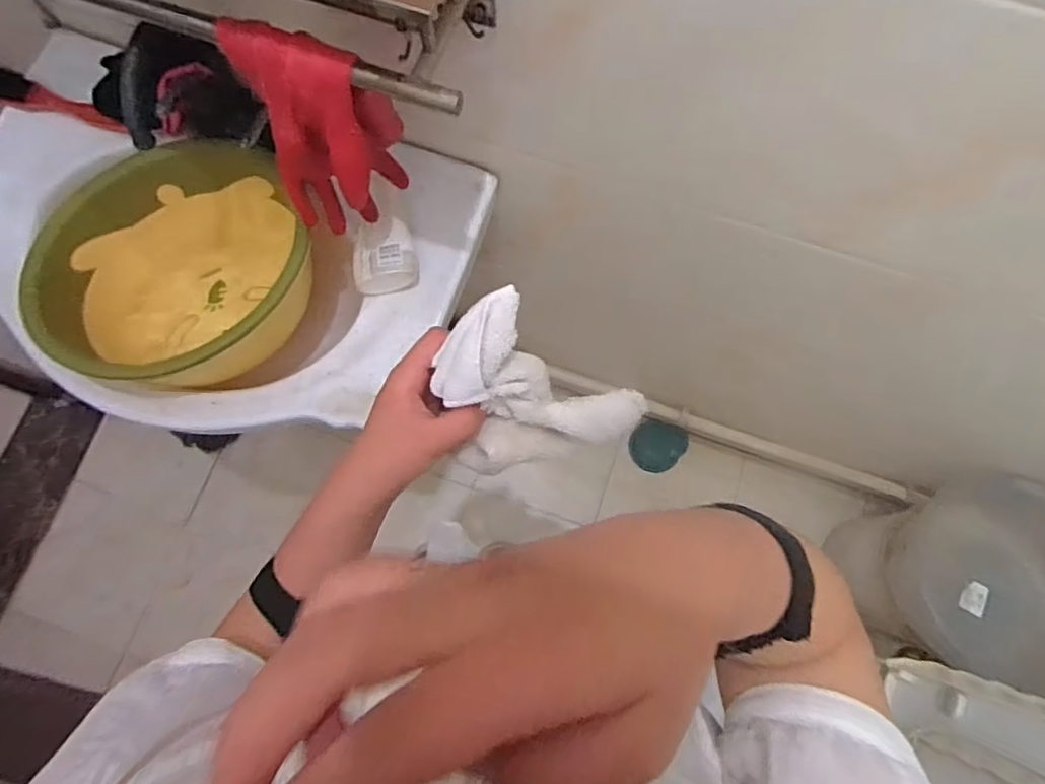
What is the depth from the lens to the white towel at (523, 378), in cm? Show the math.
Edge pixels: (471, 306), (626, 435)
True size across the line of sight ≈ 12.6 cm
Size in the image = √((626 - 471)² + (435 - 306)²) = 202 px
Focal length ≈ 610 px
Depth = focal length · true size / size in the image = 610 · 12.6 / 202 = 38.0 cm
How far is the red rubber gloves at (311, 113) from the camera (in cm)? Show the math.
Edge pixels: (239, 20), (339, 234)
True size across the line of sight ≈ 22.1 cm
Size in the image = √((339 - 239)² + (234 - 20)²) = 236 px
Depth = focal length · true size / size in the image = 610 · 22.1 / 236 = 57.1 cm
